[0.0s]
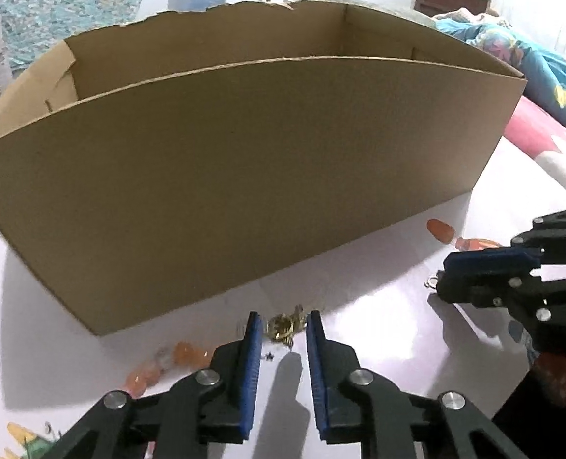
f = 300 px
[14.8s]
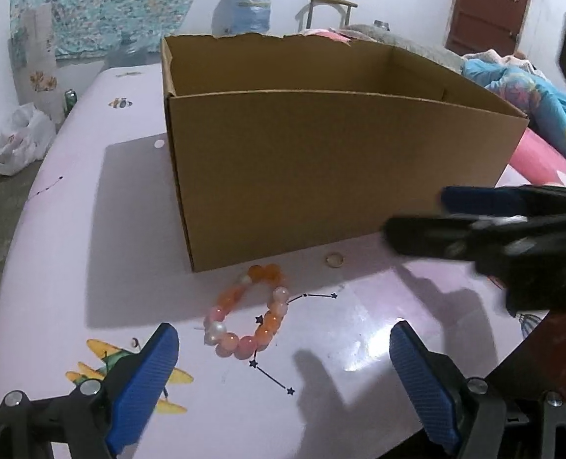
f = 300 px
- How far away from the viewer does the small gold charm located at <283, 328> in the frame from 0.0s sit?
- I'd estimate 13.9 cm.
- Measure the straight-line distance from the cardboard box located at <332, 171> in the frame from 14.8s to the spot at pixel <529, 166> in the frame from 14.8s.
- Looks like 37.8 cm.
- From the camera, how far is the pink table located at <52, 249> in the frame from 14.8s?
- 18.0 cm or so.
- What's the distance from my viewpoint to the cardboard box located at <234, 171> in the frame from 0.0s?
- I'd say 9.7 cm.
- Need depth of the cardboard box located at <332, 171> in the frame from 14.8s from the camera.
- I'd say 16.3 cm.
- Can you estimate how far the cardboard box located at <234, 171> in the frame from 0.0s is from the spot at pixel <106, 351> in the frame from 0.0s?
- approx 10.9 cm
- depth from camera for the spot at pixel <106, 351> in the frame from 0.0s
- The depth is 12.2 cm.
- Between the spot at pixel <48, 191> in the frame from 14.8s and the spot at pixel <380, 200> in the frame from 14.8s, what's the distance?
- ~29.5 cm
